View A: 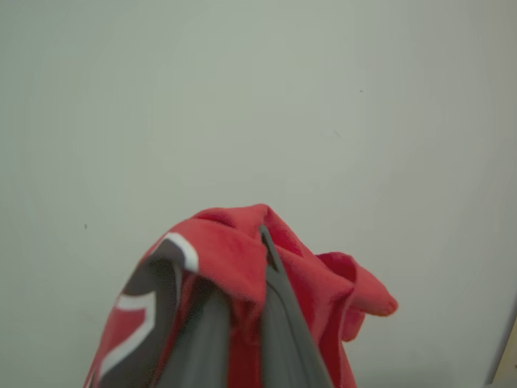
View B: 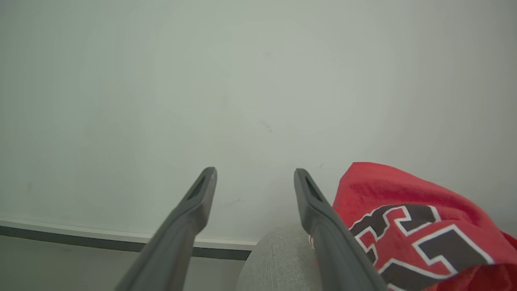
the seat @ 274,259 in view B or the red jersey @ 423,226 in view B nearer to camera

the red jersey

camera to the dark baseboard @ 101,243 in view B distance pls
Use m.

0.576 metres

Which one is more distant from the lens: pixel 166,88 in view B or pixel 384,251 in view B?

pixel 166,88 in view B

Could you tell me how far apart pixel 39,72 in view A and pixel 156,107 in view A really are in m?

0.160 metres

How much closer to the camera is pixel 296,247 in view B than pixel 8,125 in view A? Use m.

0.096 metres

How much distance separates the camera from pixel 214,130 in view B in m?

0.471 metres

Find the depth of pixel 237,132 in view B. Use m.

0.475 metres

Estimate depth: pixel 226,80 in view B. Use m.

0.433 metres

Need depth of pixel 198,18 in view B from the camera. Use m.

0.389 metres

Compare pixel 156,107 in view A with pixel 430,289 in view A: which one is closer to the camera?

pixel 156,107 in view A

